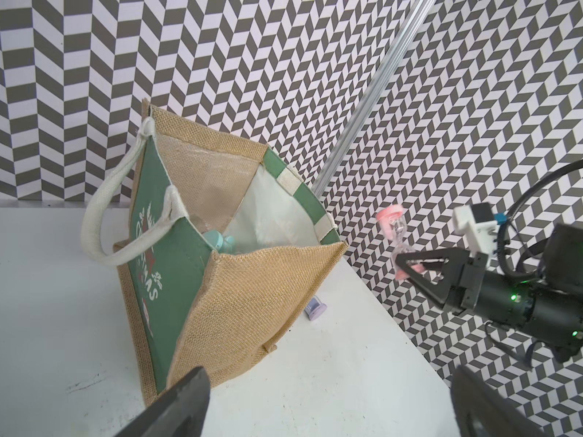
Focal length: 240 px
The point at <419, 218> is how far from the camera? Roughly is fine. approx. 63 centimeters
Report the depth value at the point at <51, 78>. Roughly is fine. approx. 35 centimeters
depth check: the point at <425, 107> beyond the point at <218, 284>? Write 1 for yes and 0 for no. 1
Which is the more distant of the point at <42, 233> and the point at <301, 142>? the point at <301, 142>
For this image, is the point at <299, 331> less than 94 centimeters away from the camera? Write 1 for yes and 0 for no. 1
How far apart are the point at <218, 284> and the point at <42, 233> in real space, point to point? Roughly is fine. approx. 34 centimeters
